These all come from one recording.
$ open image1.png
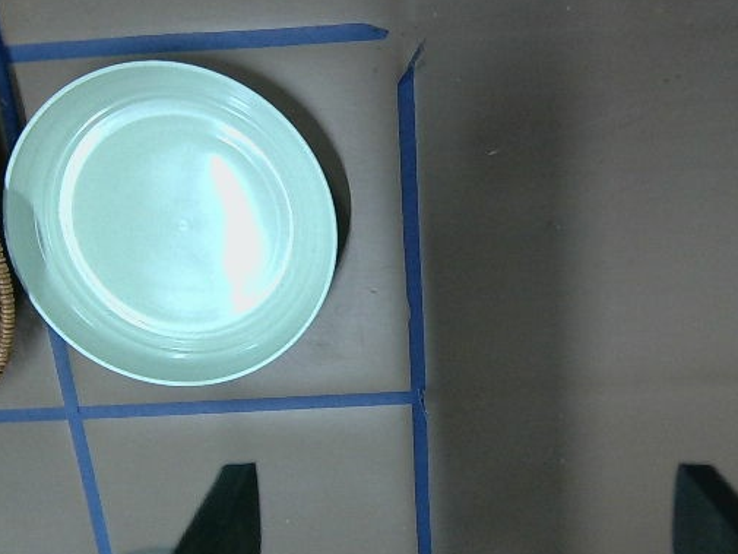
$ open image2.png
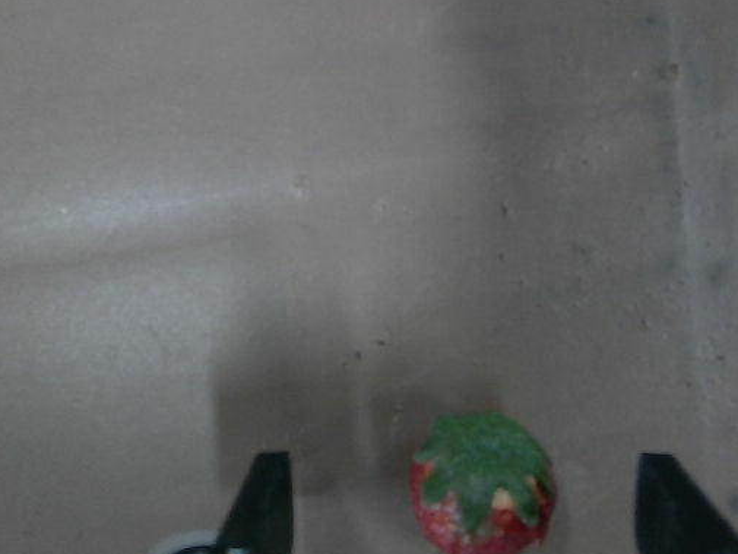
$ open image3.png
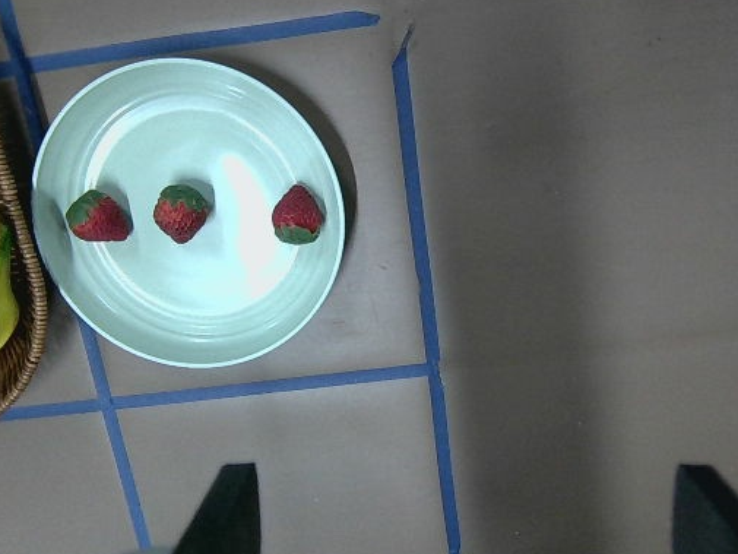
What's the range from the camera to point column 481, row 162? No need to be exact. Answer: ~43 centimetres
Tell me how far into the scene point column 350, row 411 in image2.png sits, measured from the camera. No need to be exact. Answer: ~15 centimetres
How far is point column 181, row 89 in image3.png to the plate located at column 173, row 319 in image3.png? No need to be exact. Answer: ~15 centimetres
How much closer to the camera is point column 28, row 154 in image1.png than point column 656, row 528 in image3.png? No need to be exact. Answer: 10 centimetres
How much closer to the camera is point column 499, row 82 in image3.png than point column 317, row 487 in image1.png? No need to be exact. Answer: 7 centimetres
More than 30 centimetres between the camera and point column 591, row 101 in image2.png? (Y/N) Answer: N
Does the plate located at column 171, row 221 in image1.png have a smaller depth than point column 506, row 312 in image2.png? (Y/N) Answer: N
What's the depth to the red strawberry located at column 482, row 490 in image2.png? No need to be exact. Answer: ~13 centimetres
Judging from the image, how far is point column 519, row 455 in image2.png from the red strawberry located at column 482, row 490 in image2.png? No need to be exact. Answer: ~1 centimetre
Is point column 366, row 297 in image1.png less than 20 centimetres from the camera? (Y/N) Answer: N
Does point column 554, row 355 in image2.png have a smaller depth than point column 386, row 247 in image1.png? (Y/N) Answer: Y
